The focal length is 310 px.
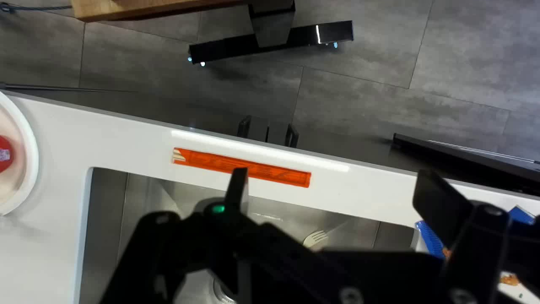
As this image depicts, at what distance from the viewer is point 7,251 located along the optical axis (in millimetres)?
534

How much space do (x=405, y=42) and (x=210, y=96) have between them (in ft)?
2.741

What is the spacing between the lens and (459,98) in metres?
1.308

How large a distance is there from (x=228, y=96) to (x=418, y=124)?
0.827 m

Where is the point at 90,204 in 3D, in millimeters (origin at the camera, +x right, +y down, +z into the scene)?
(-312, 88, 532)

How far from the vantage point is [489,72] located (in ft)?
4.210

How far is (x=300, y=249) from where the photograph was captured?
9.1 cm

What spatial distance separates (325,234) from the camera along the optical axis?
0.712 meters

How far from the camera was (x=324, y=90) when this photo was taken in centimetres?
131.4

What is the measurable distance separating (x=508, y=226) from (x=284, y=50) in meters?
1.259

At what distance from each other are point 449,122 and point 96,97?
132.2 centimetres

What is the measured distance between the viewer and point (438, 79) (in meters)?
1.292

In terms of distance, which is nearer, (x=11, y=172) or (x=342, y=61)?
(x=11, y=172)

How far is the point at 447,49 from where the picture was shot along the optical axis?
1.265m

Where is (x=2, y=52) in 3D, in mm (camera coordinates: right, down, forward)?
(-1134, -425, 1307)

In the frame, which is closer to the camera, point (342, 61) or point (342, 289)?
point (342, 289)

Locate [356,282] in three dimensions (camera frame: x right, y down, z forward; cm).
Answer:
(2.0, 3.1, 7.5)

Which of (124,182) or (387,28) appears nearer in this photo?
(124,182)

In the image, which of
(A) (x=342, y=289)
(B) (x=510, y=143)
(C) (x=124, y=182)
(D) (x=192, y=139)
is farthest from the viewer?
(B) (x=510, y=143)

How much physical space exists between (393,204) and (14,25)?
160.5cm

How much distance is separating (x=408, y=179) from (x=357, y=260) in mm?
452

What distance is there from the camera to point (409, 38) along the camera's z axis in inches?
49.55

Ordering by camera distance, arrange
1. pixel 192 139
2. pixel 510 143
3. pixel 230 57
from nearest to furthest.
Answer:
pixel 192 139 < pixel 230 57 < pixel 510 143
